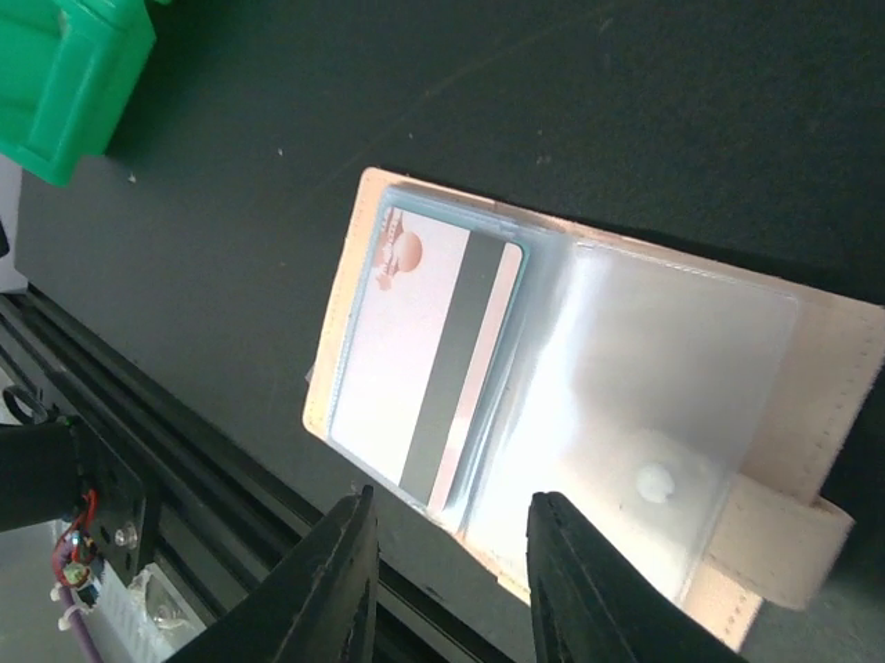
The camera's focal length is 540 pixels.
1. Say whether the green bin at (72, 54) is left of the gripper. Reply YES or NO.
YES
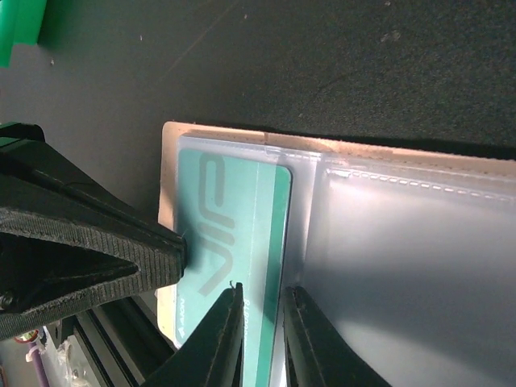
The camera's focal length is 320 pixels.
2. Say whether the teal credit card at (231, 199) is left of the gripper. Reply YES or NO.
YES
